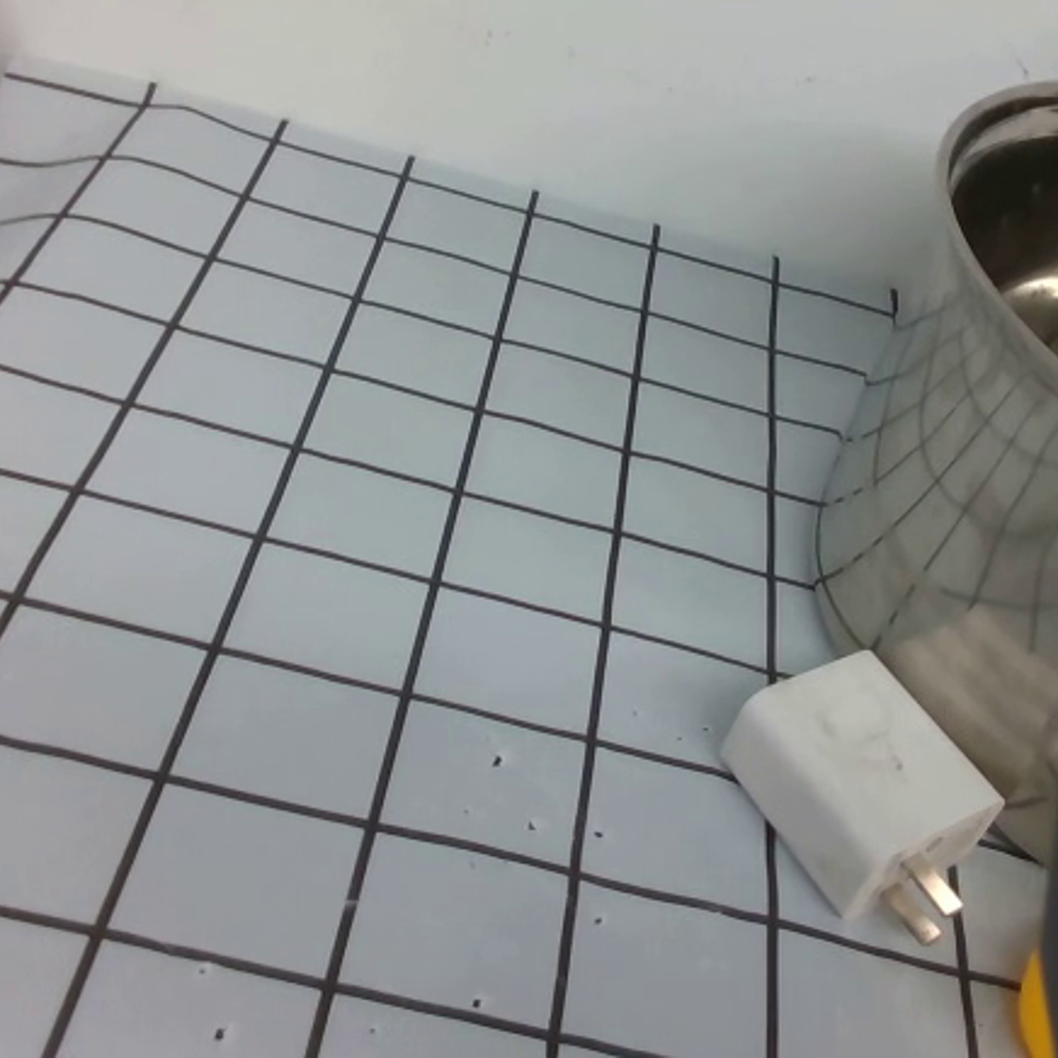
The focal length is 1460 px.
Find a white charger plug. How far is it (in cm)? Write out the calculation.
Pixel: (869, 785)
Edges: (769, 687), (960, 900)
Size in pixels = √((960 - 769)² + (900 - 687)²) = 286 px
Physical size ≈ 7.1 cm
Distance = focal length × physical size / size in pixels = 1460 × 7.1 / 286 = 36.2 cm
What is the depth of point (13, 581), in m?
0.365
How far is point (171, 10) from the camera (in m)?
0.543
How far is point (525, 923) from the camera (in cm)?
33.0
